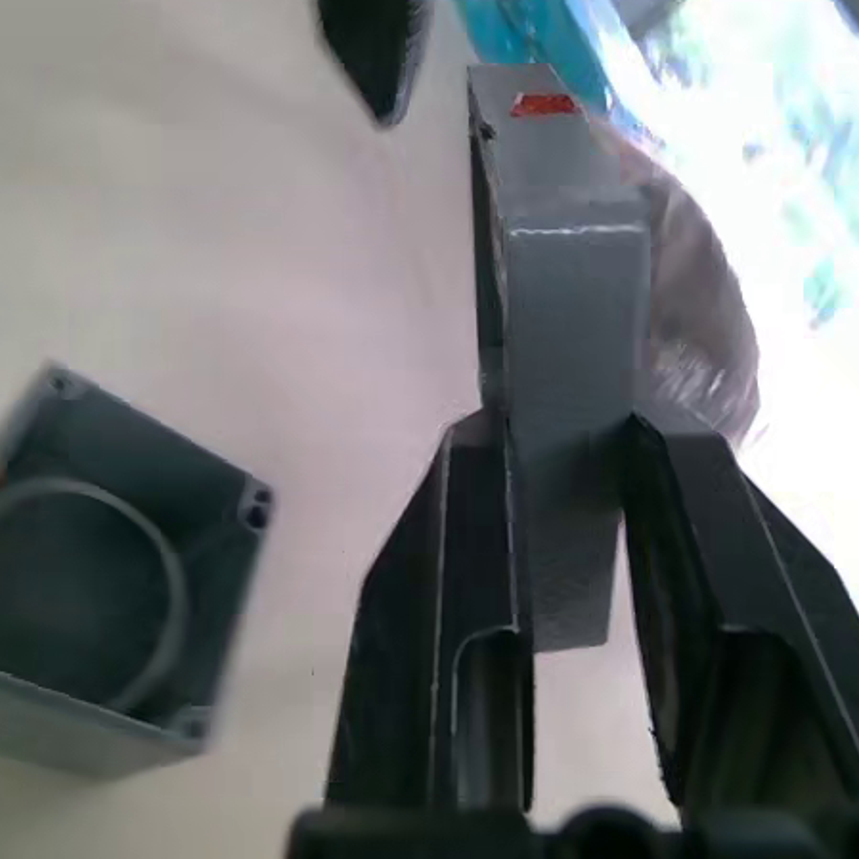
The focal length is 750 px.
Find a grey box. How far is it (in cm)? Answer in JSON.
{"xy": [563, 226], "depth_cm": 7.8}
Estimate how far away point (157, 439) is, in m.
0.187
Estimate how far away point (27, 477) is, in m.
0.175
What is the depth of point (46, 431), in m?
0.177
